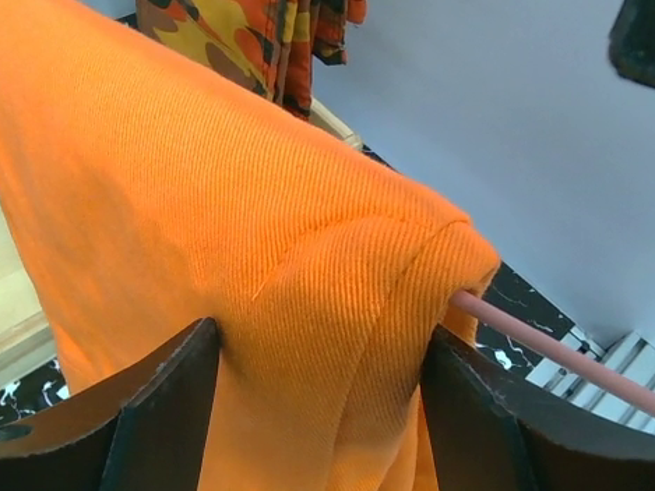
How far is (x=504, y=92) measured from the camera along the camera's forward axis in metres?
0.528

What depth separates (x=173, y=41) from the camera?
542 millimetres

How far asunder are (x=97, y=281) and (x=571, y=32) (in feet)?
1.405

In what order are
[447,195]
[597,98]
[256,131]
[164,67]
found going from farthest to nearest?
[447,195] > [597,98] > [164,67] > [256,131]

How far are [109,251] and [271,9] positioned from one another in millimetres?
284

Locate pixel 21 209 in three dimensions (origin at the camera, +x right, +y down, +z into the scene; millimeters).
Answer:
(-127, -15, 226)

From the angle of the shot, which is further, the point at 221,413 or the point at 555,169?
the point at 555,169

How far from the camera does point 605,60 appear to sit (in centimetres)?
44.4

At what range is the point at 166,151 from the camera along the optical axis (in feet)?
0.498

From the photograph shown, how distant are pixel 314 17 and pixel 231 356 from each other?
371 mm

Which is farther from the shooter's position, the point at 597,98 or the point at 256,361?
the point at 597,98

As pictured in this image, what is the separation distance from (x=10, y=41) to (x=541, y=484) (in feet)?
0.715

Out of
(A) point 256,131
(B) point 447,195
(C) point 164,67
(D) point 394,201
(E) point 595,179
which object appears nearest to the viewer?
(D) point 394,201

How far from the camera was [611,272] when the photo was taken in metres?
0.535

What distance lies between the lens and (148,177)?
0.154 meters

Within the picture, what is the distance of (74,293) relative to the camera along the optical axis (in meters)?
0.217

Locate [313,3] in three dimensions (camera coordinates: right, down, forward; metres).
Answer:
(-0.011, -0.191, 0.435)

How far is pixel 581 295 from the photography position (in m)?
0.572

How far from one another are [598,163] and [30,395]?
0.538 meters

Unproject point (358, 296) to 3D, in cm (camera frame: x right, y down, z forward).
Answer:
(0.7, 1.1, 11.6)

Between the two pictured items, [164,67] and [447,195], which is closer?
[164,67]

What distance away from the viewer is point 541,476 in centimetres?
7.1

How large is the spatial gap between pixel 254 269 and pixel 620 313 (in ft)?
1.726
